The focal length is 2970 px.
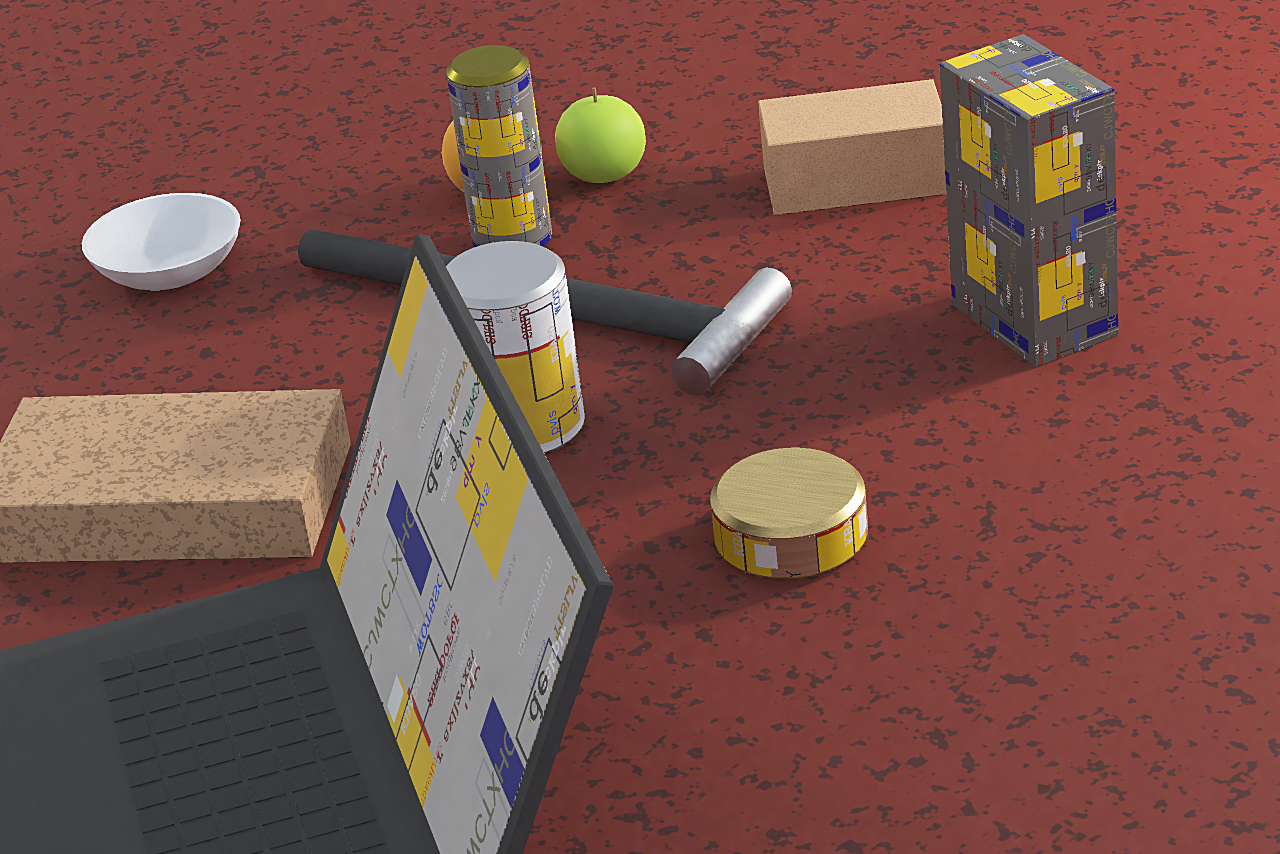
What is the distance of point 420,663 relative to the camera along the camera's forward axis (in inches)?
58.12

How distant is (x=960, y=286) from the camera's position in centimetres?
181.3

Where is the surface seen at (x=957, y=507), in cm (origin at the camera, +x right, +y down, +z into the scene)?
(17.7, 4.5, 165.1)

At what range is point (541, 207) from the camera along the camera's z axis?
1.923 meters

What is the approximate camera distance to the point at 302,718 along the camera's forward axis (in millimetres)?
1533

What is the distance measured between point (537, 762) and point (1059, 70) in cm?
60.4

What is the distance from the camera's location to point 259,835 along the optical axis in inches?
57.43

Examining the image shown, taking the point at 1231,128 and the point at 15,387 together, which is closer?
the point at 15,387

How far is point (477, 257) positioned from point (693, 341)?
0.487ft

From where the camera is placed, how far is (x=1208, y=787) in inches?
56.48

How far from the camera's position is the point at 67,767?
1.519 meters

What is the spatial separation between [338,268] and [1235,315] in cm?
57.4

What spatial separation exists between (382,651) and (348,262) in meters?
0.453

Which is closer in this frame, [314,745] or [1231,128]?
[314,745]

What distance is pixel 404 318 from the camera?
1560 mm

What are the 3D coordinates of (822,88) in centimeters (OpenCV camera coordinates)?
(12.9, -23.9, 209.4)

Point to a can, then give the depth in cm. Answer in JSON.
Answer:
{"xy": [789, 513], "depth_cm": 160.2}

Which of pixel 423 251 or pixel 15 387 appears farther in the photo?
pixel 15 387

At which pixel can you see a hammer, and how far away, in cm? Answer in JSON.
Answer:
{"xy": [601, 305], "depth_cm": 183.6}
